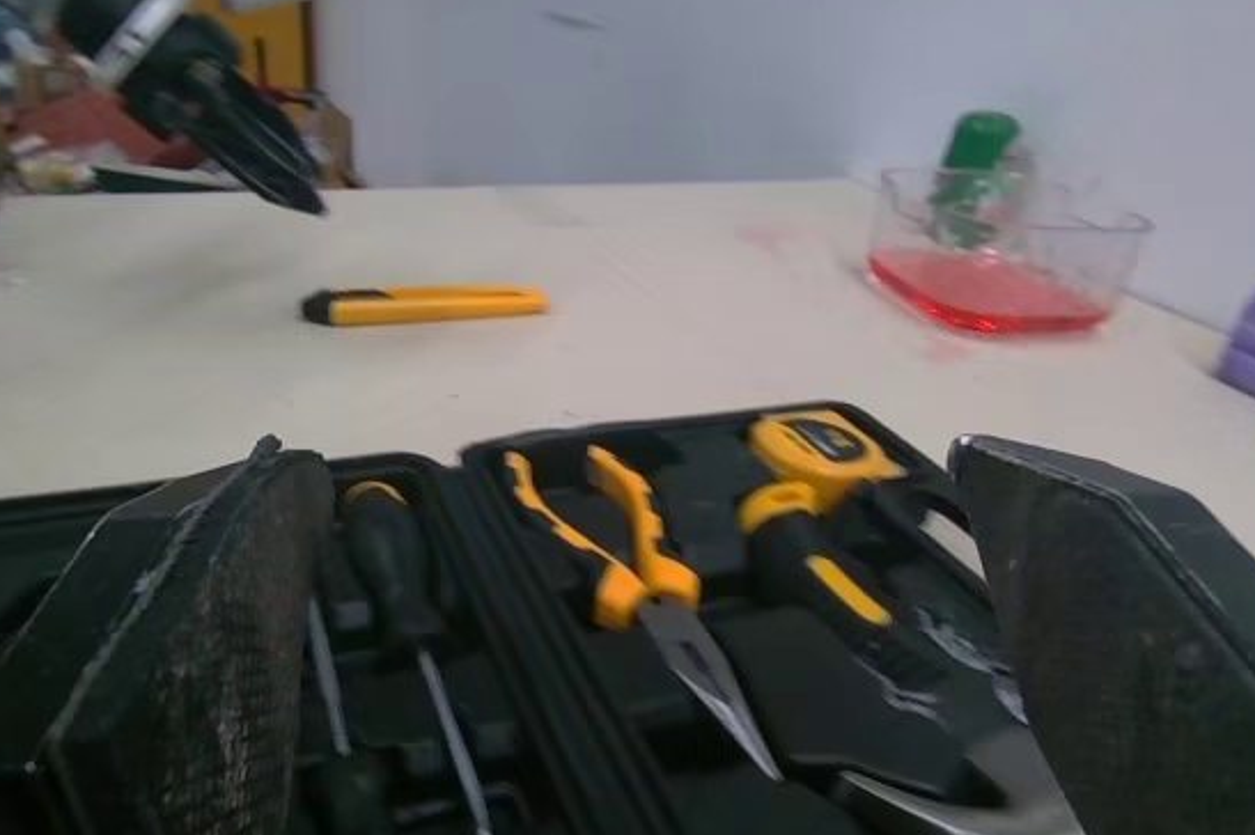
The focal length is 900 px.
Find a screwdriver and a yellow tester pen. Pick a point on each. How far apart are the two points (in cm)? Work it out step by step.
Screwdriver: pixel (382, 533), depth ≈ 30.0 cm
Yellow tester pen: pixel (365, 303), depth ≈ 51.2 cm
Offset across the image ≈ 11.8 cm
Depth offset = 51.2 - 30.0 = 21.2 cm
Total distance = sqrt(offset across the image^2 + depth offset^2) = sqrt(11.8^2 + 21.2^2) = 24.3 cm
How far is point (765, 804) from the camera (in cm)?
22.3
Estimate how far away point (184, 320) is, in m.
0.49
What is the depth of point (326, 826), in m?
0.21
